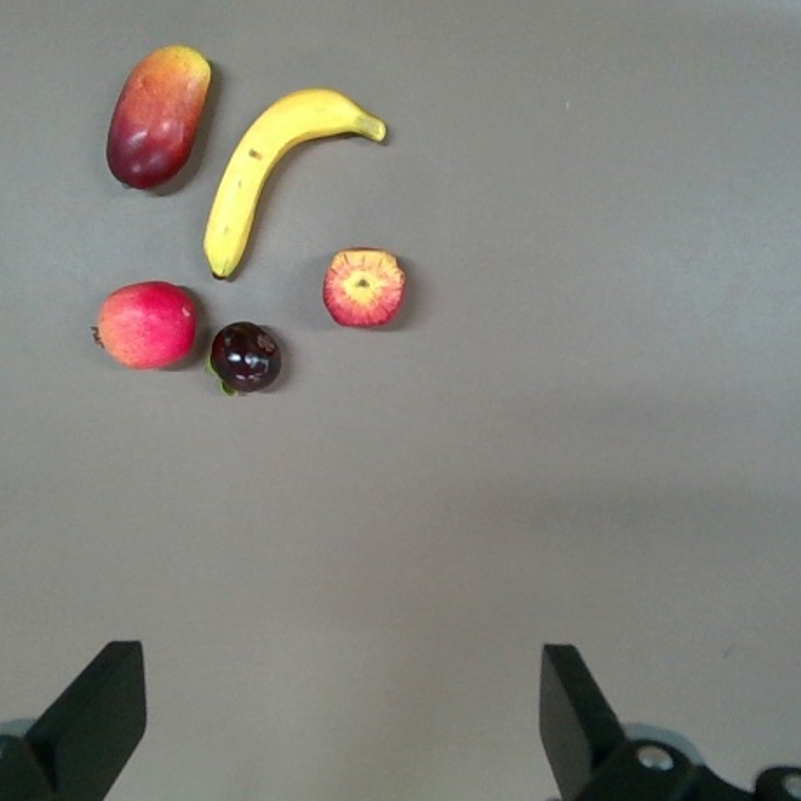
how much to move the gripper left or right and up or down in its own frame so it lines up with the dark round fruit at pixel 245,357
The alignment correction needed for the dark round fruit at pixel 245,357 in gripper coordinates is 10.6 cm left and 8.3 cm up.
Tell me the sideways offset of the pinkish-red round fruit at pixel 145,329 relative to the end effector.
18.5 cm left to line up with the pinkish-red round fruit at pixel 145,329.
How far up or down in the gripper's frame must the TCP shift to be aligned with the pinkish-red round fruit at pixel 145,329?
For the arm to point straight at the pinkish-red round fruit at pixel 145,329, its up/down shift in gripper coordinates is 10.6 cm up.
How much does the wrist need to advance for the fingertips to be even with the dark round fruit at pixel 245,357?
40.7 cm forward.
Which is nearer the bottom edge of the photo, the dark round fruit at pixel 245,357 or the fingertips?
The fingertips are nearer the bottom of the photo than the dark round fruit at pixel 245,357.
